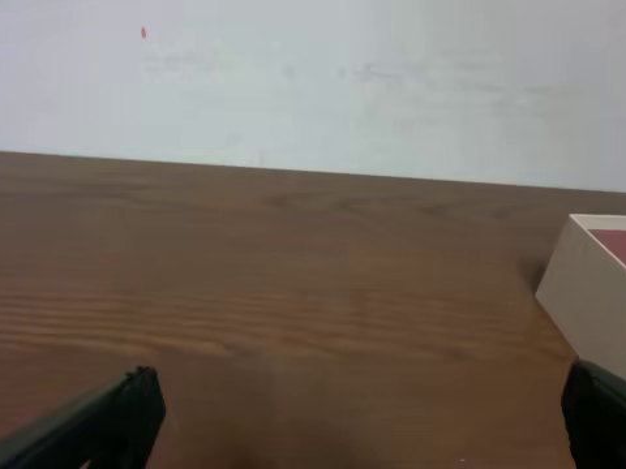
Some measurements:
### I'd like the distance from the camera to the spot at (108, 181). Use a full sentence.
The picture puts the spot at (108, 181) at a depth of 54.5 cm.

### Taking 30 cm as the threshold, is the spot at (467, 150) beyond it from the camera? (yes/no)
Yes.

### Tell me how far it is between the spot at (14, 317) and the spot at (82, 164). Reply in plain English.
Straight-line distance, the spot at (14, 317) to the spot at (82, 164): 29.7 cm.

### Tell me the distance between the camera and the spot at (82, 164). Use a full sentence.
The spot at (82, 164) has a depth from the camera of 58.5 cm.

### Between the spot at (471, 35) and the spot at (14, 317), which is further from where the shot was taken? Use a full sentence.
Given the spot at (14, 317) and the spot at (471, 35), the farther one from the lens is the spot at (471, 35).

